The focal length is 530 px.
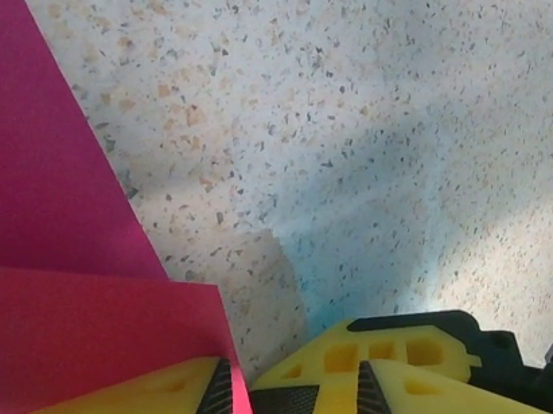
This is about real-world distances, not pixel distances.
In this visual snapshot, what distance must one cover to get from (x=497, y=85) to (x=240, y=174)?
0.500 feet

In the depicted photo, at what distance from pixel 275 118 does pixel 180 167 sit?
3.1 centimetres

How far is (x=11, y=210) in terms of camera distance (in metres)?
0.094

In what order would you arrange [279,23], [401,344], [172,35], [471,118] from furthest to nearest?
1. [471,118]
2. [401,344]
3. [279,23]
4. [172,35]

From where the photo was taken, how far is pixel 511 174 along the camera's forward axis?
266 millimetres

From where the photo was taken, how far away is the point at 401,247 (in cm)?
20.2

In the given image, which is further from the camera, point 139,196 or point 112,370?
point 139,196

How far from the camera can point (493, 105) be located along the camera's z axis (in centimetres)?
23.2

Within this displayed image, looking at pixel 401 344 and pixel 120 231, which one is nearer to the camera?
pixel 120 231

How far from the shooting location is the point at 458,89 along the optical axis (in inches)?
8.08

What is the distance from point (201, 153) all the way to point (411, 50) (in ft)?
0.301

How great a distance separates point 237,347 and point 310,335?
0.032m

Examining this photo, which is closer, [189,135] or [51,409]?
[51,409]

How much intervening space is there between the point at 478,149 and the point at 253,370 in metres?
0.143

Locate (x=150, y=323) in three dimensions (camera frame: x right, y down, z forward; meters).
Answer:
(-0.019, 0.018, 0.082)

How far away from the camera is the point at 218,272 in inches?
5.39

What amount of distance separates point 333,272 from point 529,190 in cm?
17.4

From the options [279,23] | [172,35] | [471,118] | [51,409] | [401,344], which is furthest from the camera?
[471,118]

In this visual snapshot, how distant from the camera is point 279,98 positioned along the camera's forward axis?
13.8 cm

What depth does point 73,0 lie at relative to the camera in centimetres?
9.5

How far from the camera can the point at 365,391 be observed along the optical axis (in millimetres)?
86

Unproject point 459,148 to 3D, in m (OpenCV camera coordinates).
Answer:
(0.077, -0.025, 0.218)

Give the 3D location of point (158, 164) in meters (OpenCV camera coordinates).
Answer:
(-0.026, -0.009, 0.116)
